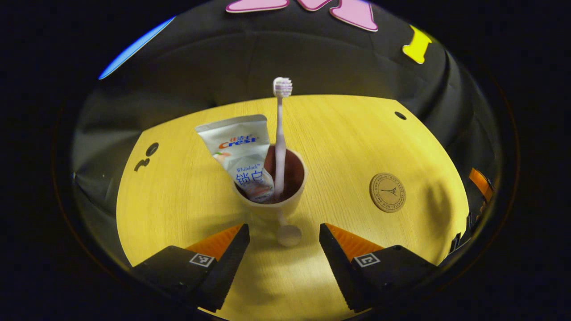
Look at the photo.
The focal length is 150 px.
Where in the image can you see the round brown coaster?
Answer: [388, 192]
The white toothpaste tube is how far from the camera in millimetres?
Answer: about 106 mm
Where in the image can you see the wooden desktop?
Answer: [178, 200]
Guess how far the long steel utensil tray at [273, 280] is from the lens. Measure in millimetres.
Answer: not in view
